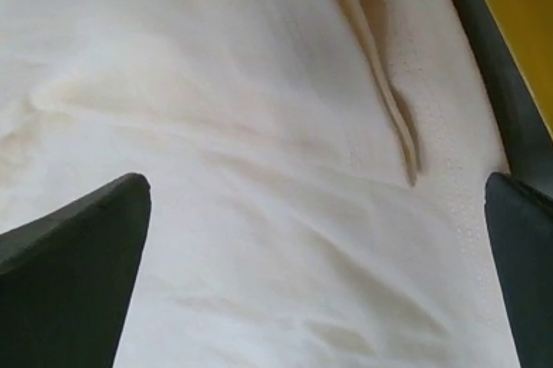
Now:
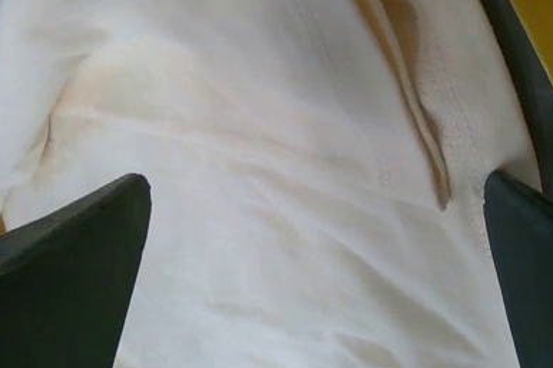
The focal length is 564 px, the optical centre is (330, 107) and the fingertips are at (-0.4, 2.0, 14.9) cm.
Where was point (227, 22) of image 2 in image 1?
[202, 8]
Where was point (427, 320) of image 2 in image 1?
[396, 301]
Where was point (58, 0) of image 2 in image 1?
out of view
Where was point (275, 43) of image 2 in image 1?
[251, 29]
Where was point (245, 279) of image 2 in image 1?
[214, 271]
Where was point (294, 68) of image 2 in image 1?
[268, 52]
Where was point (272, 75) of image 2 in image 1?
[245, 63]
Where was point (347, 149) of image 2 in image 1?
[319, 132]
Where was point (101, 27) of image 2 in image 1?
[67, 21]
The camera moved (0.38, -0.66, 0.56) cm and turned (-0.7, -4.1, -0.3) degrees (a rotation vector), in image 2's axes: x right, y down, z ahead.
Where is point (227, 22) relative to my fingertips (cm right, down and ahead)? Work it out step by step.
Same point in image 1: (202, 8)
Lens distortion: small
Without the rotation = (202, 8) rotated by (0.7, 4.1, 0.3) degrees = (244, 2)
Disparity in y = 2 − 22 = -20 px
Pixels from centre = 2 − 107 = -105 px
Depth = (focal length × move down − pixels from centre × move ahead) / disparity = (564 × (-0.66) − (-105) × 0.56) / (-20) = (-372.24 − (-58.8)) / (-20) = -313.44 / (-20) = 15.7 cm
Right of the camera = (x − centre x) × depth / focal length = (227 − 330) × 15.7 / 564 = -2.9 cm
Down from the camera = (y − centre y) × depth / focal length = (22 − 107) × 15.7 / 564 = -2.4 cm
From the fingertips = (right, down, depth) − fingertips = (-2.9, -2.4, 15.7) − (-0.4, 2.0, 14.9) = (-2.5, -4.4, 0.8) cm
Between the fingers? no
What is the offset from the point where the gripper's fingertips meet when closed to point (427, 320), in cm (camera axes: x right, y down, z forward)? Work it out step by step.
Same point in image 1: (396, 301)
Lens distortion: small
Without the rotation = (396, 301) rotated by (0.7, 4.1, 0.3) degrees = (436, 296)
Disparity in y = 296 − 320 = -24 px
Pixels from centre = 296 − 107 = 189 px
Depth = (focal length × move down − pixels from centre × move ahead) / disparity = (564 × (-0.66) − 189 × 0.56) / (-24) = (-372.24 − 105.84) / (-24) = -478.08 / (-24) = 19.9 cm
Right of the camera = (x − centre x) × depth / focal length = (427 − 330) × 19.9 / 564 = 3.4 cm
Down from the camera = (y − centre y) × depth / focal length = (320 − 107) × 19.9 / 564 = 7.5 cm
From the fingertips = (right, down, depth) − fingertips = (3.4, 7.5, 19.9) − (-0.4, 2.0, 14.9) = (3.8, 5.5, 5.0) cm
Between the fingers? no
